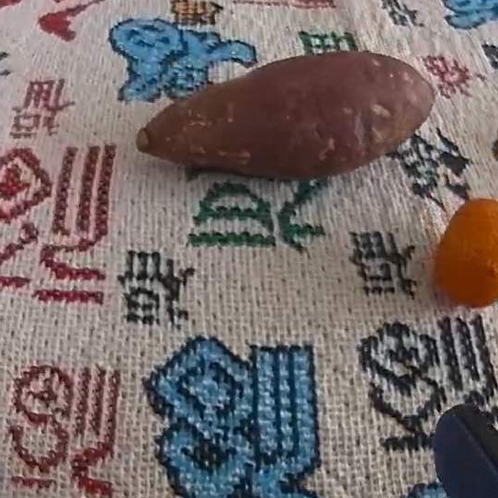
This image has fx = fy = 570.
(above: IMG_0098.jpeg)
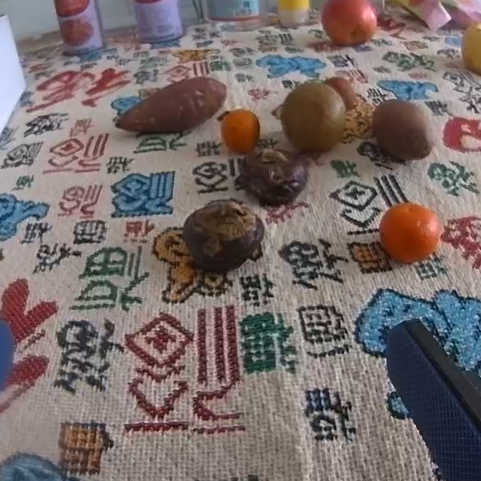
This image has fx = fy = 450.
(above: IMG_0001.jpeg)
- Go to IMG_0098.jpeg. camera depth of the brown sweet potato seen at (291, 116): 16.0 cm
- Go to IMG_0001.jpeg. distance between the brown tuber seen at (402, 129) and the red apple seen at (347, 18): 26.5 cm
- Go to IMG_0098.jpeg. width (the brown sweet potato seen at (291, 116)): 3.7 cm
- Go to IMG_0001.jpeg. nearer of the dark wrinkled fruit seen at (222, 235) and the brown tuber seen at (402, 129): The dark wrinkled fruit
